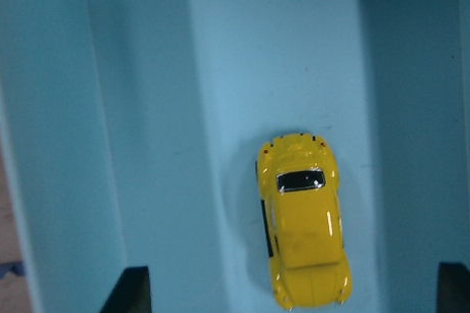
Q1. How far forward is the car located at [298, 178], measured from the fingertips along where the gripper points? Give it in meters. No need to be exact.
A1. 0.10 meters in the pointing direction.

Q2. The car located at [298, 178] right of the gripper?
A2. Yes

